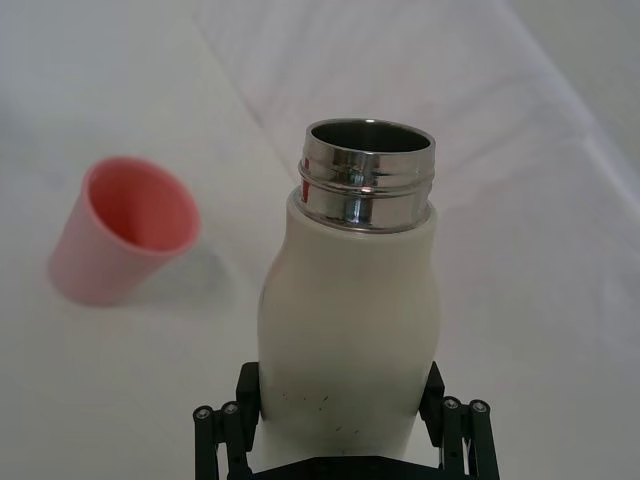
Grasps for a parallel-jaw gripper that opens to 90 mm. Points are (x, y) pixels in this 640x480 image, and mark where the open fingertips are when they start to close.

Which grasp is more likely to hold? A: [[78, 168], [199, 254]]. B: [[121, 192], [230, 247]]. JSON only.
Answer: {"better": "A", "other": "finger_hits_object"}

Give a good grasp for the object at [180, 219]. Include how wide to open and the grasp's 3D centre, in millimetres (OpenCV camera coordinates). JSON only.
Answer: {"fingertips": [[58, 182], [190, 269]], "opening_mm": 88, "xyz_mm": [-117, -11, 237]}

